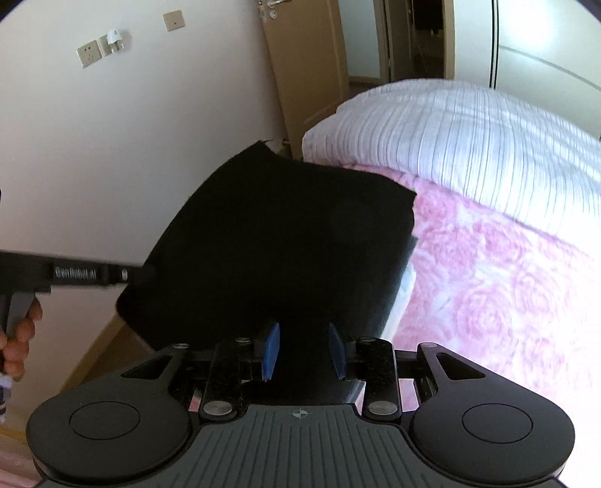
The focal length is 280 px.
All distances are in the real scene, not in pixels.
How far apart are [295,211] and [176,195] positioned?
992mm

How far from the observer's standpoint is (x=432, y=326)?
1.155 feet

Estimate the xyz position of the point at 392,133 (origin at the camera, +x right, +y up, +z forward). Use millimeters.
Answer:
(194, 270, 535)

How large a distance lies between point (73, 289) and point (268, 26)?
141.0 centimetres

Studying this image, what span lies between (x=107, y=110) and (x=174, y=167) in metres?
0.394

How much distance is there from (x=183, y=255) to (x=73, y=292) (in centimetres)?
88.9

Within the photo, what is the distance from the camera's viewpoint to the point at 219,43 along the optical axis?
92.6 centimetres

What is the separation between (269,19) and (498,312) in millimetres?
1454

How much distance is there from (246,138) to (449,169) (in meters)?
1.077

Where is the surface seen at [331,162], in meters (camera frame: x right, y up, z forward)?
(0.073, 0.237, 0.653)

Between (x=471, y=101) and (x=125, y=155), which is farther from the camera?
(x=125, y=155)

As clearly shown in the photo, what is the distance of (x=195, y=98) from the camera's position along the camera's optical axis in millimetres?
972

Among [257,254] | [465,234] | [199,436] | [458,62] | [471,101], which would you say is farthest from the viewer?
[458,62]

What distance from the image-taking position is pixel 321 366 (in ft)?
0.543

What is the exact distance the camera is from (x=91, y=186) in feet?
2.435

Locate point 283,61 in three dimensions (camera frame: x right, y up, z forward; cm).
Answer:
(-9.0, 100.7, 116.3)

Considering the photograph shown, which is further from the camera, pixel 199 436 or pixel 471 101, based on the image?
pixel 471 101

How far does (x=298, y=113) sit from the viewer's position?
55.61 inches

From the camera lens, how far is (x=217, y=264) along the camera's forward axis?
248 millimetres

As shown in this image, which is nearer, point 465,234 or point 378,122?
point 465,234

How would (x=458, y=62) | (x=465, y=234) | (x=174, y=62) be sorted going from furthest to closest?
(x=458, y=62) > (x=174, y=62) > (x=465, y=234)

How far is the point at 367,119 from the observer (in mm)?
576

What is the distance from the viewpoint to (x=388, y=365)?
0.253ft
